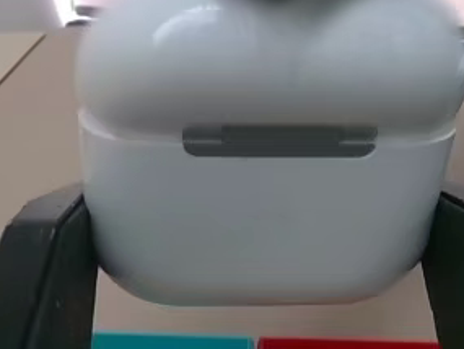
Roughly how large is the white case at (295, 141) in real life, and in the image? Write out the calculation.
Actual span ~ 4.7 cm
Edges: (82, 141), (451, 141)
Span in pixels = 451 - 82 = 369 px
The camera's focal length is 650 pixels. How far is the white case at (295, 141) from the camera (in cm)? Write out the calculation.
Distance = focal length * actual span / span in pixels = 650 * 4.7 / 369 = 8.3 cm
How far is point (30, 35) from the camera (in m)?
0.726
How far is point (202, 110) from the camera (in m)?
0.077
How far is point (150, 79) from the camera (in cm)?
7.5
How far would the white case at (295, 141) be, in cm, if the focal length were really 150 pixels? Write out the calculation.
Distance = focal length * actual span / span in pixels = 150 * 4.7 / 369 = 1.9 cm
